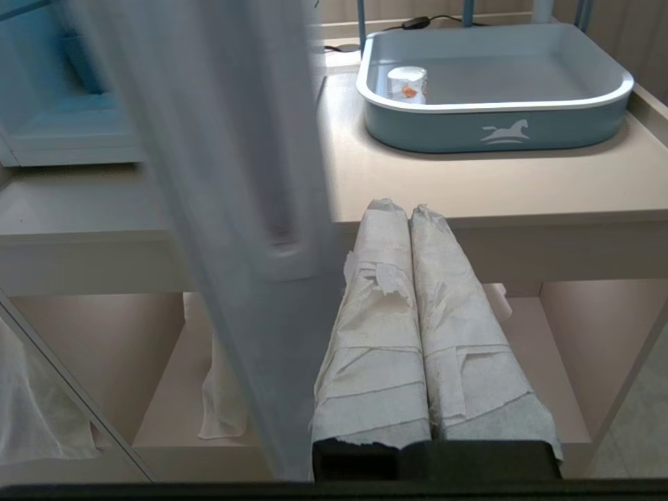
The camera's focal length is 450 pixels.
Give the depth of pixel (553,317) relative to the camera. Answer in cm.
90.1

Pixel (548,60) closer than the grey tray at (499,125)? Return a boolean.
False

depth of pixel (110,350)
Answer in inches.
31.1

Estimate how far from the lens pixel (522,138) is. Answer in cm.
51.7

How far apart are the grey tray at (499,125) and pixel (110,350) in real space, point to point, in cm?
70.1

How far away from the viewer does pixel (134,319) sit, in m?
0.861

